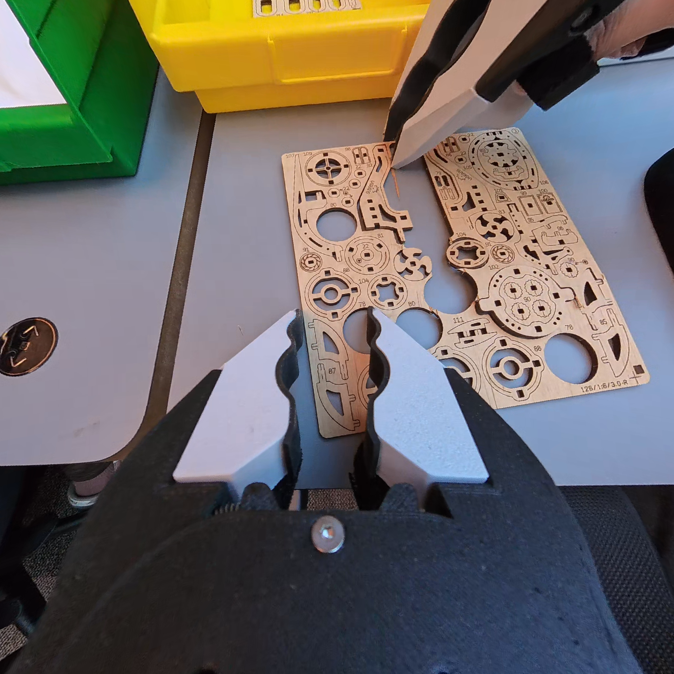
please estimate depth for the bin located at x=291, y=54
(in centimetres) The depth is 16.3 centimetres.
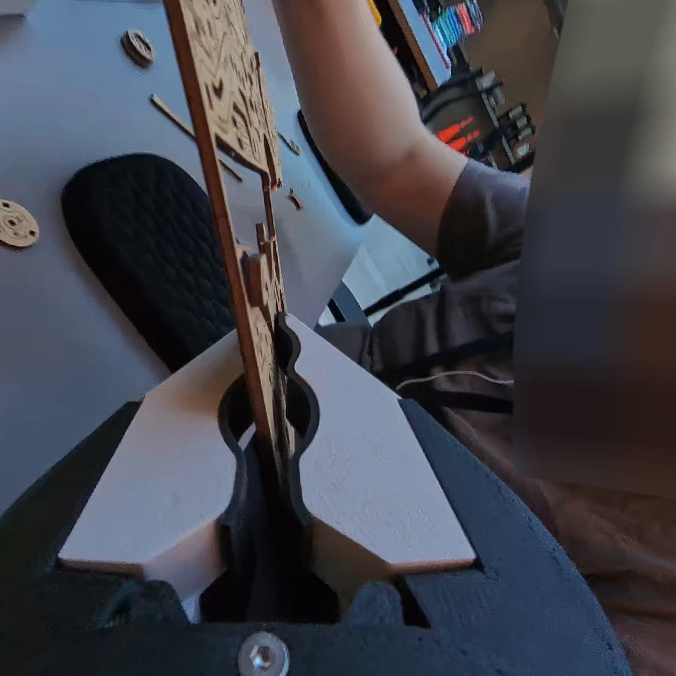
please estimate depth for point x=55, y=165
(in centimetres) The depth is 23.5 centimetres.
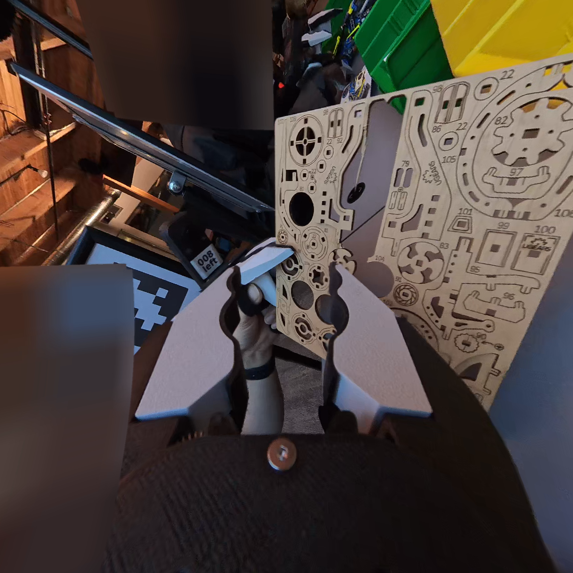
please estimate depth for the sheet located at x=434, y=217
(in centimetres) The depth is 12.2 centimetres.
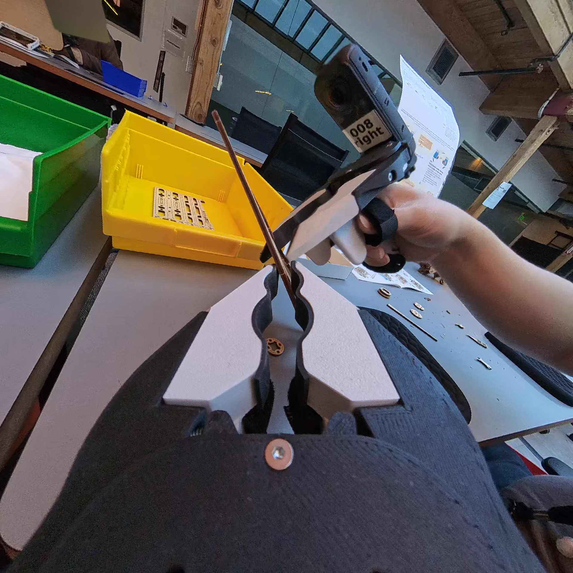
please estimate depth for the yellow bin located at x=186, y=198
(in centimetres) The depth is 46.0 centimetres.
